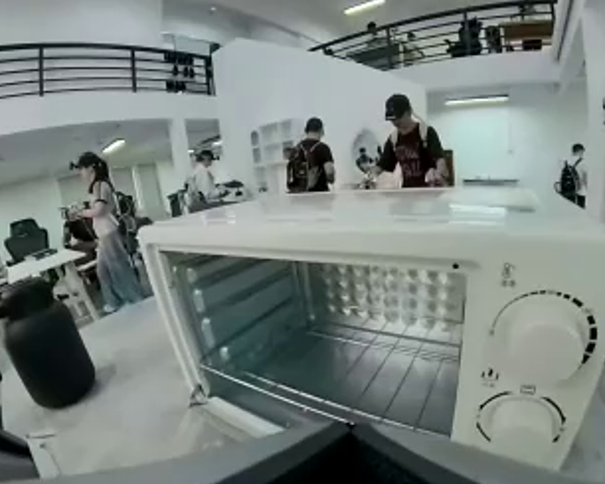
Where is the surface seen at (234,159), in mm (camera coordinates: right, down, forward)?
(-1189, -1437, 5204)

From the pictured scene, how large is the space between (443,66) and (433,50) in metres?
0.546

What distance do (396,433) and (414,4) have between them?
6853mm

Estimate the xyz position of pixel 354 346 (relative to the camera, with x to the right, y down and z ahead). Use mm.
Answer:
(80, 166, 448)

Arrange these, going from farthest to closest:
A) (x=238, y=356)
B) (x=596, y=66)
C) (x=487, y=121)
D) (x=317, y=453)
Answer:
(x=487, y=121) → (x=596, y=66) → (x=238, y=356) → (x=317, y=453)

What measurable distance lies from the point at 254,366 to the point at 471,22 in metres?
5.968

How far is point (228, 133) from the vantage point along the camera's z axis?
5.186 m

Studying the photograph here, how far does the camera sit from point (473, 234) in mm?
126

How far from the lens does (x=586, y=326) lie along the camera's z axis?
0.320 ft

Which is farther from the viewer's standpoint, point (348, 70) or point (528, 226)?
point (348, 70)

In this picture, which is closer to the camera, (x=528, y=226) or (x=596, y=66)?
(x=528, y=226)

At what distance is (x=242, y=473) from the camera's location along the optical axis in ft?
0.215

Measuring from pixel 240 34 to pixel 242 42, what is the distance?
147.7 centimetres

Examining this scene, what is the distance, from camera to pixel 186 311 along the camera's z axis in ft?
1.160

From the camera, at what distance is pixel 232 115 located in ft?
16.655

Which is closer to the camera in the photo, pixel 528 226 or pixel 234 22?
pixel 528 226

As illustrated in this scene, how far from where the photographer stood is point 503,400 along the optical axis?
0.130 meters

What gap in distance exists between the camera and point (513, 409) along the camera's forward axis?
0.125 m

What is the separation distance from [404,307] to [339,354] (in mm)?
125

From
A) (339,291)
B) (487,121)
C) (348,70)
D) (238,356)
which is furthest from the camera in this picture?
(487,121)

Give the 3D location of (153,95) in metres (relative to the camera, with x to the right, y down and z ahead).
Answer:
(-2.493, -2.419, 4.651)

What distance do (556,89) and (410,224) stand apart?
592.1 cm

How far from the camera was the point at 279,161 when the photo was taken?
15.481 ft
